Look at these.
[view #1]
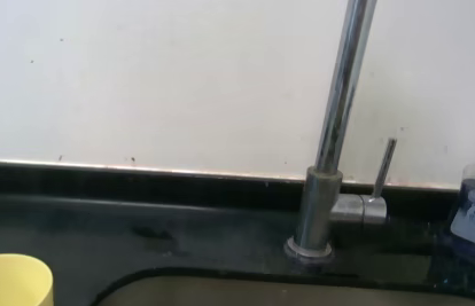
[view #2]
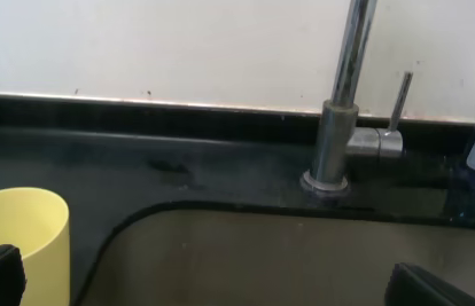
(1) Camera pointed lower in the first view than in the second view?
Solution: no
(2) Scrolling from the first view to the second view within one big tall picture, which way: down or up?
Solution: down
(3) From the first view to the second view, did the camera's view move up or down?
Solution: down
